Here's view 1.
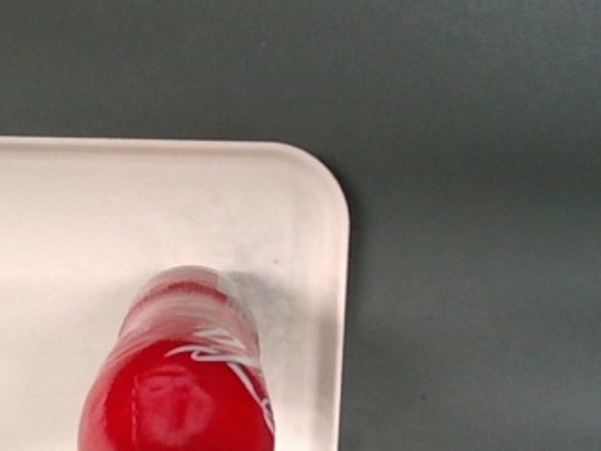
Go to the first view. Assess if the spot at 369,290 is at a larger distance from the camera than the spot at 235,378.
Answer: Yes.
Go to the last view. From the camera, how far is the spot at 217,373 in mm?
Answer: Around 156 mm.
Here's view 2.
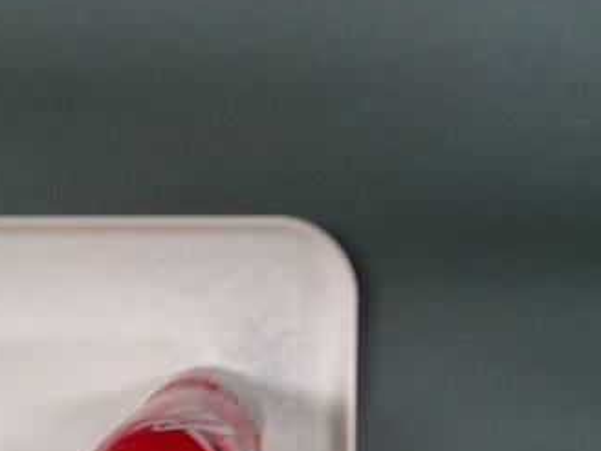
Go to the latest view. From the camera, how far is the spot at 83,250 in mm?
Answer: Around 313 mm.
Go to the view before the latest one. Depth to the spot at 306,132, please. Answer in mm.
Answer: Around 312 mm.
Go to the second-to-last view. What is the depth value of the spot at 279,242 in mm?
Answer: Around 311 mm.
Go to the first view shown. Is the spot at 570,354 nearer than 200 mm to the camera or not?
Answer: No.
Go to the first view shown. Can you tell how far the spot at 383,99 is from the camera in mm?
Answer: Around 314 mm.
